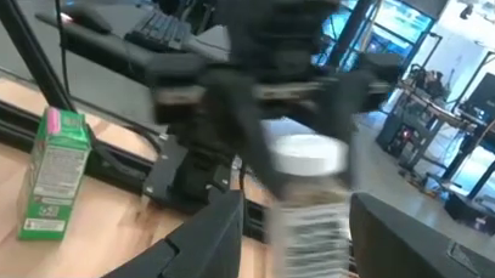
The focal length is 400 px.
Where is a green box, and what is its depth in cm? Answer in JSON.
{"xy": [61, 146], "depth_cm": 36.8}
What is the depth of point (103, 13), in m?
1.07
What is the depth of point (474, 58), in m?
4.79
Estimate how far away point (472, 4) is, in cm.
485.9
